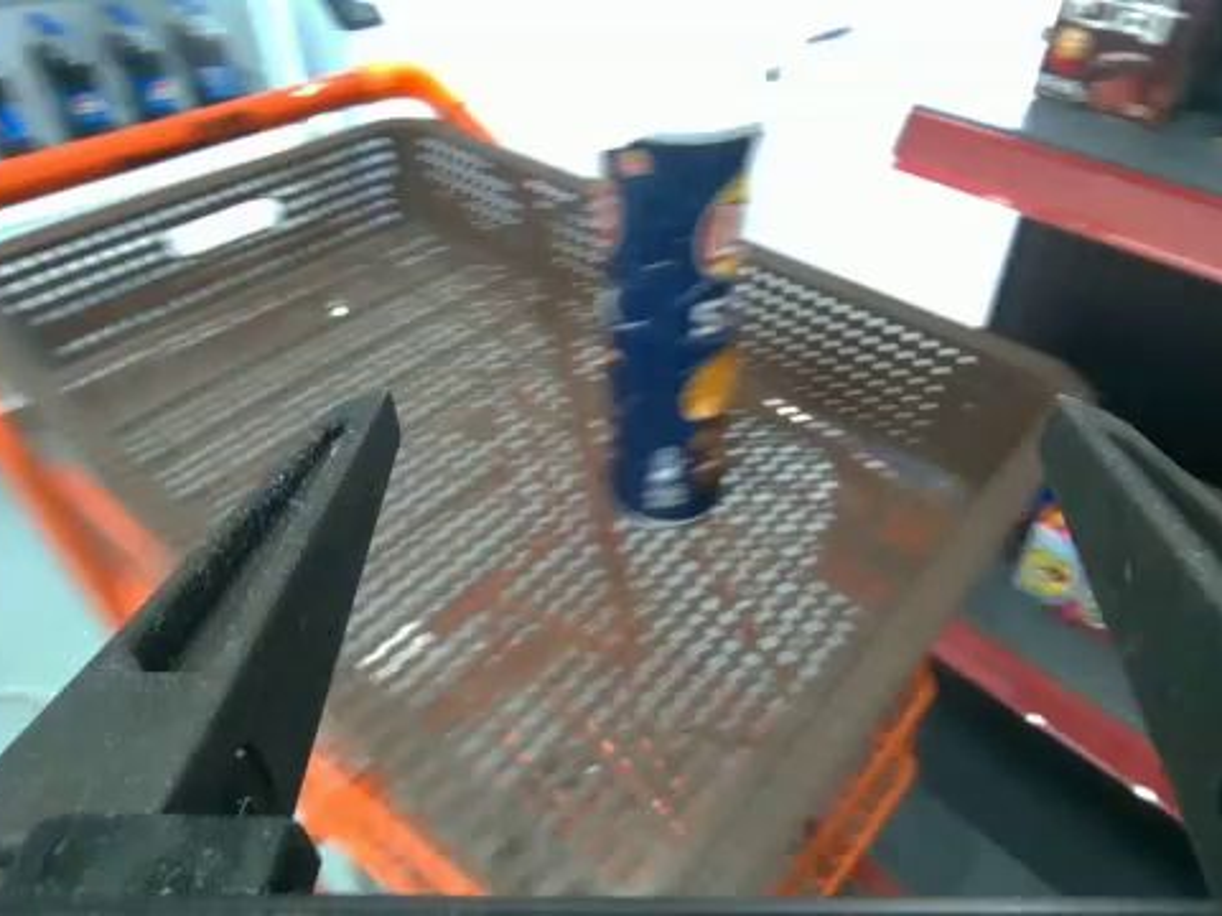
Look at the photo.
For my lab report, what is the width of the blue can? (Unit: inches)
2 inches
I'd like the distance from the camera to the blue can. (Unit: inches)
12 inches
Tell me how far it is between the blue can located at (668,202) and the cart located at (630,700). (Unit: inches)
8 inches
